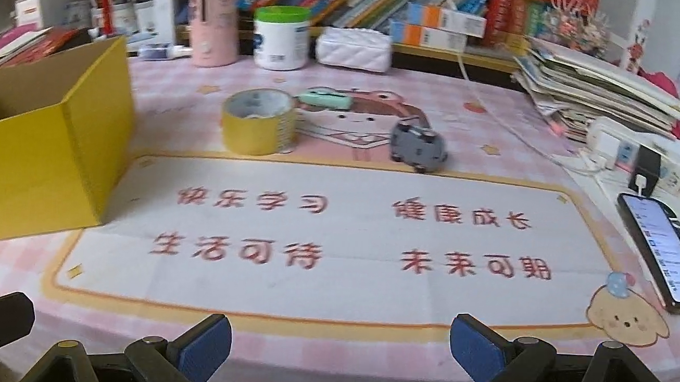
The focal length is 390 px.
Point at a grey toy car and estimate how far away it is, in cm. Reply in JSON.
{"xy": [417, 147], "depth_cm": 39.0}
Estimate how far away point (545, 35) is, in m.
0.637
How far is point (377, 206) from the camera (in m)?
0.352
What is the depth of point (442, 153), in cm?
38.8
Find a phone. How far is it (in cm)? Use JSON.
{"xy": [663, 248], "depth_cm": 30.6}
